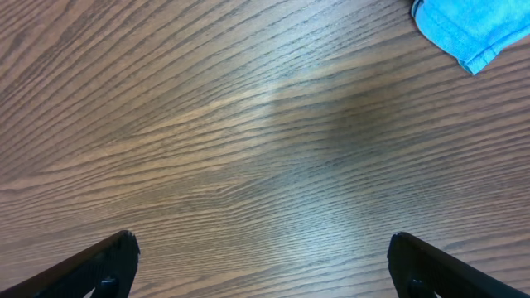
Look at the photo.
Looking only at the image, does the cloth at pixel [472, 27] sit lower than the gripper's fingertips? No.
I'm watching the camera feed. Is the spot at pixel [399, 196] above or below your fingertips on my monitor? Above.
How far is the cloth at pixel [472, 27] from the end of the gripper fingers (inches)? Roughly 7.1 in.
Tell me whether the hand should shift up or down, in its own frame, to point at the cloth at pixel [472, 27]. Up.
